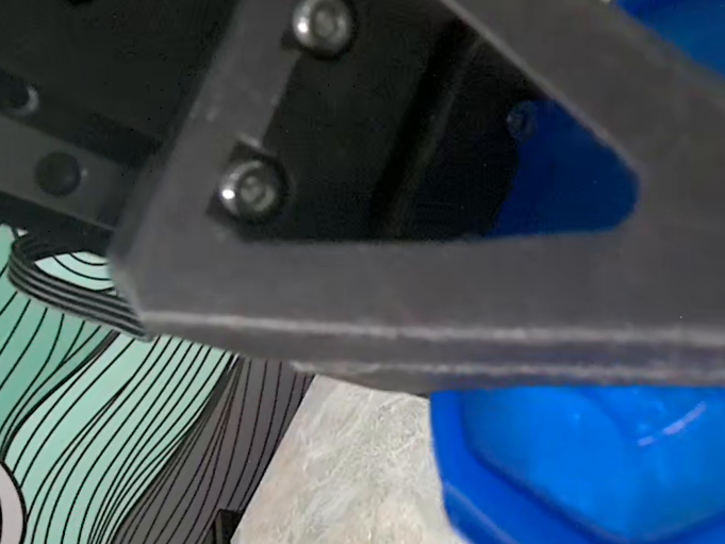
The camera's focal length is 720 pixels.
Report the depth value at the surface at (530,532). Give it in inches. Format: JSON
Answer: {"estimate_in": 3.1}
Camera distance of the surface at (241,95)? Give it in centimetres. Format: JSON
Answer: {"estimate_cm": 9.4}
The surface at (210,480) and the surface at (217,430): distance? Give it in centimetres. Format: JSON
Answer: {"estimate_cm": 4.5}
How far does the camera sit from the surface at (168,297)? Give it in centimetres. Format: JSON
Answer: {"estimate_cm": 9.2}
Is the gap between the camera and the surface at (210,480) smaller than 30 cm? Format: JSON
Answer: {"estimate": false}
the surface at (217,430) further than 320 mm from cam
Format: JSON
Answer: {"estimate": true}
